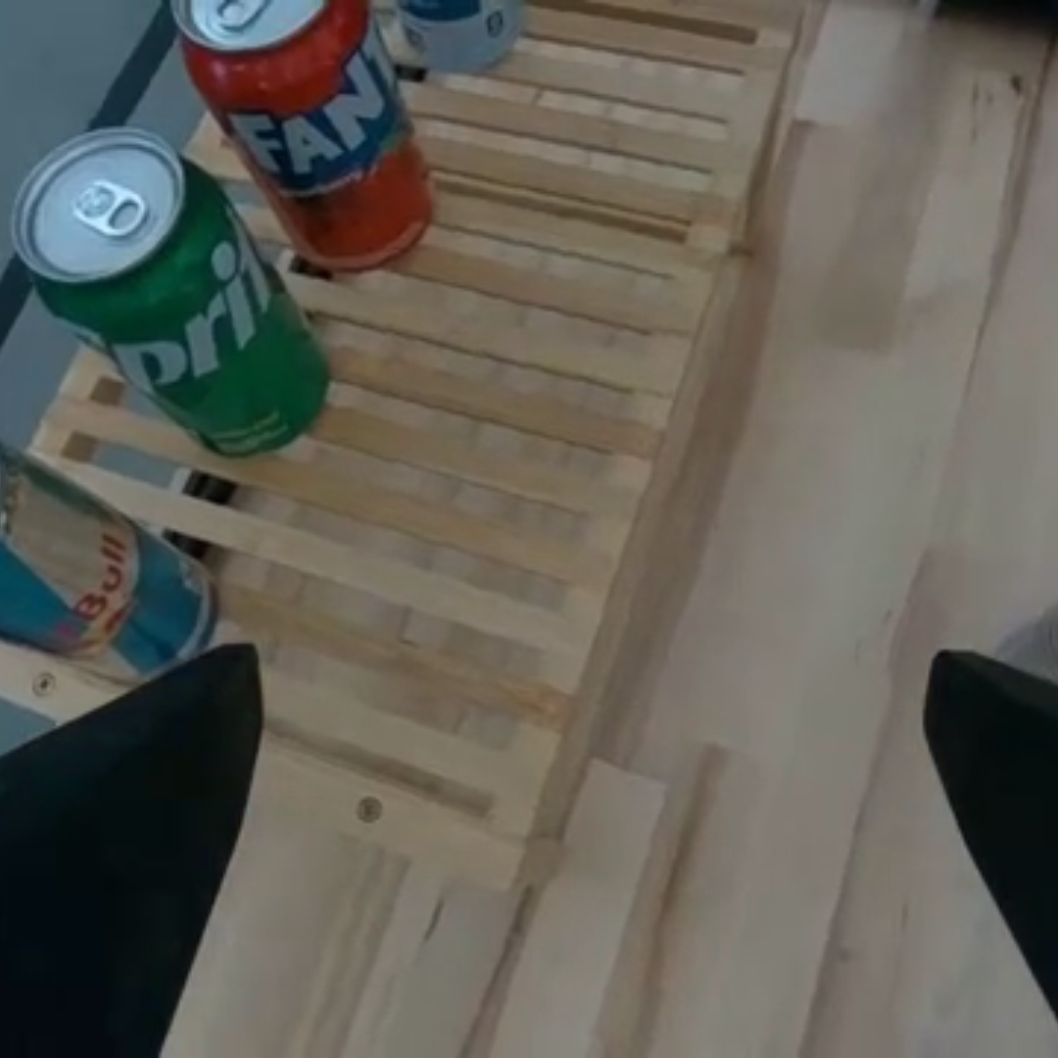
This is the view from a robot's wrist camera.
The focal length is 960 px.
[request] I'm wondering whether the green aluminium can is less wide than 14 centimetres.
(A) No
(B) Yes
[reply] (B) Yes
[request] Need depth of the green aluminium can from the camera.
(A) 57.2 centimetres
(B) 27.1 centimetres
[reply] (B) 27.1 centimetres
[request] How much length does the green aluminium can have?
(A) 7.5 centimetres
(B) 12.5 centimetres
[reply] (B) 12.5 centimetres
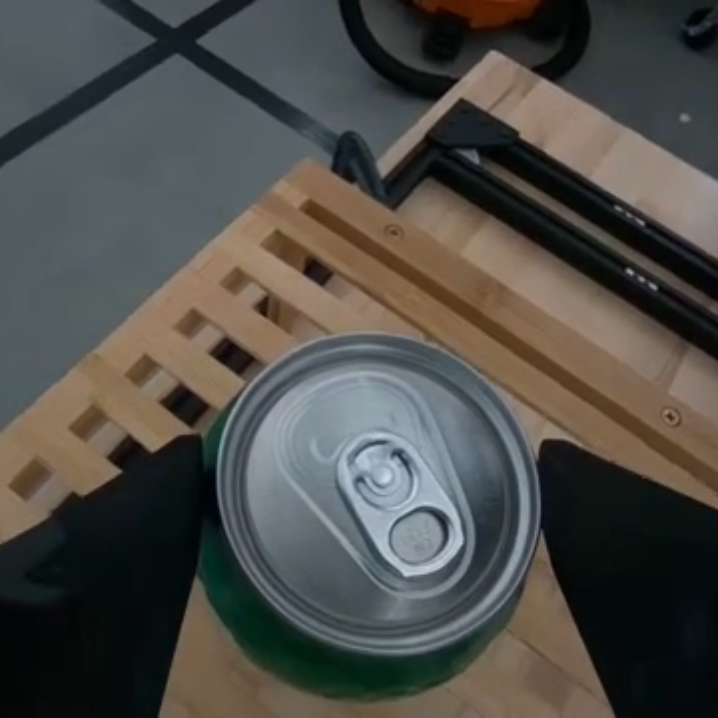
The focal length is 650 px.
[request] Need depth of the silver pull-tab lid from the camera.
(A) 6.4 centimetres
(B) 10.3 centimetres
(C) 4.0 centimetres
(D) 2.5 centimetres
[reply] (B) 10.3 centimetres
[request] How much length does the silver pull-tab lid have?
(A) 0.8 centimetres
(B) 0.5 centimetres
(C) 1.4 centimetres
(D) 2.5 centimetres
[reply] (D) 2.5 centimetres
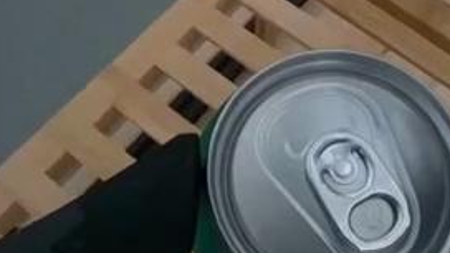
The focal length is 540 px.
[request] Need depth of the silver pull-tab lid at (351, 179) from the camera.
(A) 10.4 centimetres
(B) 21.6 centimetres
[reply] (A) 10.4 centimetres
